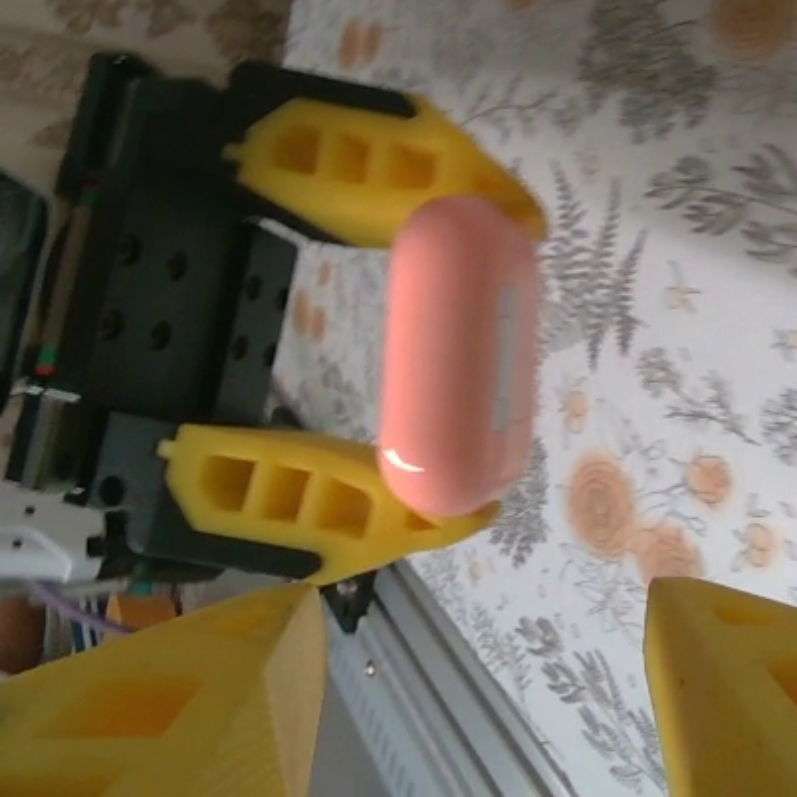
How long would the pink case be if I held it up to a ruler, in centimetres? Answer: 5.5 cm
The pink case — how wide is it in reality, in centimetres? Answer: 2.7 cm
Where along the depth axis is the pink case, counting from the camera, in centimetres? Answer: 13.3 cm
